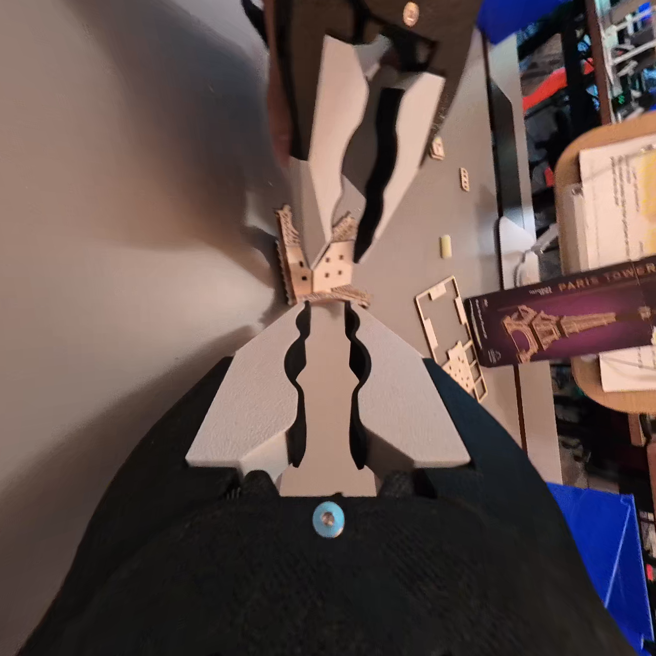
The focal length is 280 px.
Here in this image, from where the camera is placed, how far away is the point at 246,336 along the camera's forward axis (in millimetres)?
179

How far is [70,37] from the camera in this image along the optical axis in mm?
137

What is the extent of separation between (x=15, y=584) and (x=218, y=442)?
13.4 centimetres

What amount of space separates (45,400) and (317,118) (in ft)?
0.556

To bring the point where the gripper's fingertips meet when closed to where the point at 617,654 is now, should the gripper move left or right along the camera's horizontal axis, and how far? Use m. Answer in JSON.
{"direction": "right", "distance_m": 0.041}

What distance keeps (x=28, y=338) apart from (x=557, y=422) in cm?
231.6

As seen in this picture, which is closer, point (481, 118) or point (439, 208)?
point (439, 208)

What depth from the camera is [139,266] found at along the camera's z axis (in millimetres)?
146

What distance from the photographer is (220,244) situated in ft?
0.569

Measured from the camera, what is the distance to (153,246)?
0.151 m

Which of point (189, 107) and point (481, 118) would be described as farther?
point (481, 118)

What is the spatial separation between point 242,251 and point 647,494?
190.7cm

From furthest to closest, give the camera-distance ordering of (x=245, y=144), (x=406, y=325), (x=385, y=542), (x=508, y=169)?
(x=508, y=169), (x=406, y=325), (x=245, y=144), (x=385, y=542)

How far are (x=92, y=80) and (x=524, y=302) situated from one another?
1.353ft

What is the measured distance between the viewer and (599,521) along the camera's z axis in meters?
0.358

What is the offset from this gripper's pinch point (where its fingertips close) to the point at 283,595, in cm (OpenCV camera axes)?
(-0.7, 5.4, -11.1)

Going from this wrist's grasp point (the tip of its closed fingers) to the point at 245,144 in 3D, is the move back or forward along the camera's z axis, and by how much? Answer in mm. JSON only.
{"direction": "forward", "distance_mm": 36}

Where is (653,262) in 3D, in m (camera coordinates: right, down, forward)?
(0.335, -0.067, 0.284)

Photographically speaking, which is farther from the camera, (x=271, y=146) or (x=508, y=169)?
(x=508, y=169)

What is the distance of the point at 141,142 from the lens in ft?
0.497

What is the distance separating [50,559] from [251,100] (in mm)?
279

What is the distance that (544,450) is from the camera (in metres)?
0.483

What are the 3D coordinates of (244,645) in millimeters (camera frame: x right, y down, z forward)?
(-11, 43, 37)

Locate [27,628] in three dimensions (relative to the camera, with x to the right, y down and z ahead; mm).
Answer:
(-122, 123, 112)

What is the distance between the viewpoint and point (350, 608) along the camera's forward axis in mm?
40

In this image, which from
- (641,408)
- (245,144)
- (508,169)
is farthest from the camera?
(508,169)

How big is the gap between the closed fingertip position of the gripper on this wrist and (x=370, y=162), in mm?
90
